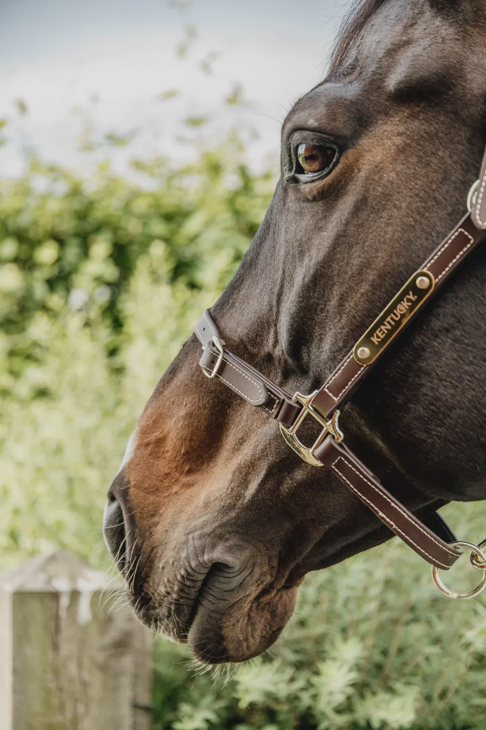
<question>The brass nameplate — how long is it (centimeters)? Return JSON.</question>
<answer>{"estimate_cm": 11.2}</answer>
